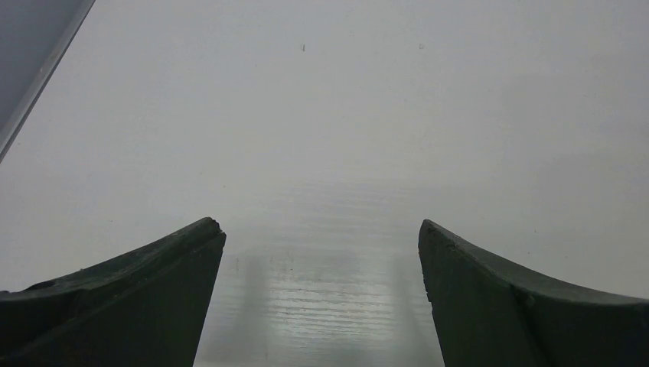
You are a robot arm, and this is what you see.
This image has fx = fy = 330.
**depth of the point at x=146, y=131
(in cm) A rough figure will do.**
23 centimeters.

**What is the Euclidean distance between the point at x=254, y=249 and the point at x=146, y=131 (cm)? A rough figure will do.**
12 centimeters.

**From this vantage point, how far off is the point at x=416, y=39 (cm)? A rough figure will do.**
26 centimeters.

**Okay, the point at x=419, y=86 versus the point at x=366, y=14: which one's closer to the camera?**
The point at x=419, y=86.

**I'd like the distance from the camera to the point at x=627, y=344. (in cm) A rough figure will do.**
5 centimeters.

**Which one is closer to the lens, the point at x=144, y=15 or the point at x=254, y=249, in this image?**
The point at x=254, y=249.

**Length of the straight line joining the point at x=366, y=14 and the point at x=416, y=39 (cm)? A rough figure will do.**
5 centimeters.

